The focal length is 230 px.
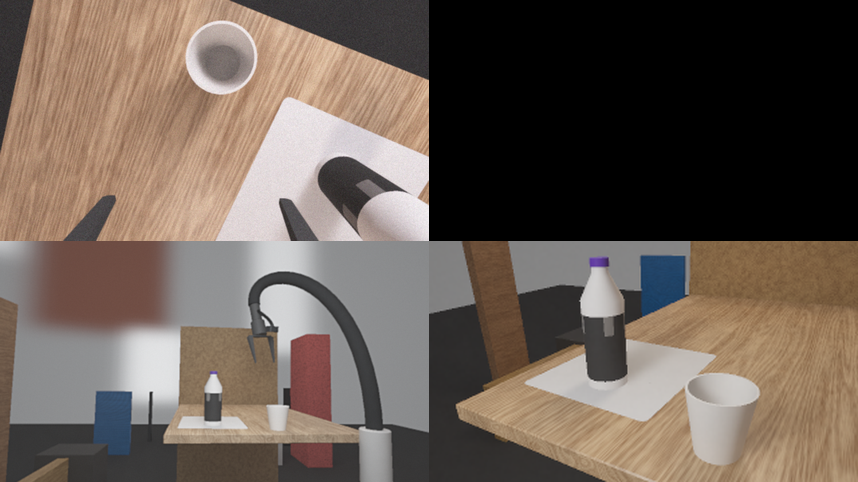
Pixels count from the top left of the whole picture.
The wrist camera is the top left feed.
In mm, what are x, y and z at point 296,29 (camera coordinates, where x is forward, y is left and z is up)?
(331, -117, 129)

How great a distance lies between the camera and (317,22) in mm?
1047

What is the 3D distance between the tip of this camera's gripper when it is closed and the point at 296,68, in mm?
281

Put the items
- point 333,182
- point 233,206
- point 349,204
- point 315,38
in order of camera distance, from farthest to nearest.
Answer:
point 233,206 → point 315,38 → point 333,182 → point 349,204

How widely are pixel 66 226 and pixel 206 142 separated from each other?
0.291 metres

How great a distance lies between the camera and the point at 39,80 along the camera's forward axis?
1.196 feet

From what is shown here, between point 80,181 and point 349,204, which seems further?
point 80,181

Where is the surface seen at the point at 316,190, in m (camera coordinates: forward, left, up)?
(0.371, -0.162, -0.112)

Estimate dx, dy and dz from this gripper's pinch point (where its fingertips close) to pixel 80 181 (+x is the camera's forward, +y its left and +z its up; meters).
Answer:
(0.272, 0.216, -0.062)

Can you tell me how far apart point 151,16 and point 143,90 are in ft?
0.358

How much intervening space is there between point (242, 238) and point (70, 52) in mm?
406

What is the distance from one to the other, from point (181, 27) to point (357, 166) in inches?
12.08

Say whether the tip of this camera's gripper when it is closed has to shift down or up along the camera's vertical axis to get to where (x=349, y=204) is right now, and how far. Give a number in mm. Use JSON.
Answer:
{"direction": "down", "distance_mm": 55}

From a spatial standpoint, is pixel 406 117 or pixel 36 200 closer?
pixel 406 117

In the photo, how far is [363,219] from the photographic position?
0.769 feet

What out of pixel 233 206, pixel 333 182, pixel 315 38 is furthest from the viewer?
pixel 233 206

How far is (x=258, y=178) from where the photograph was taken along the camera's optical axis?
37.3cm

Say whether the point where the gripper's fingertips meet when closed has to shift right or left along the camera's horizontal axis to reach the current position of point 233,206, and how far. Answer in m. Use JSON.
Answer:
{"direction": "right", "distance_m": 0.041}

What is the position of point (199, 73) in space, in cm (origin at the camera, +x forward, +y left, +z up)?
(29.7, 1.9, 5.9)

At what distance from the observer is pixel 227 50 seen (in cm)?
33.7

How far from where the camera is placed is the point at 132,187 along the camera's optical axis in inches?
15.27

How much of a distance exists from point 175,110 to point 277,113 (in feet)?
0.512

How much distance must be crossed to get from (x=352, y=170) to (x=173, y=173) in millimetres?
258

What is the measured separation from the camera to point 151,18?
1.112 feet

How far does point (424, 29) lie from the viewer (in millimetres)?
1028

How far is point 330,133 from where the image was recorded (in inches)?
13.93

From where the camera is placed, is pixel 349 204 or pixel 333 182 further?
pixel 333 182
